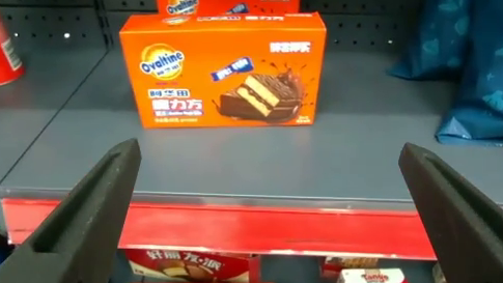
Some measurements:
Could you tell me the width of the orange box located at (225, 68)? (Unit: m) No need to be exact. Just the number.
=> 0.11
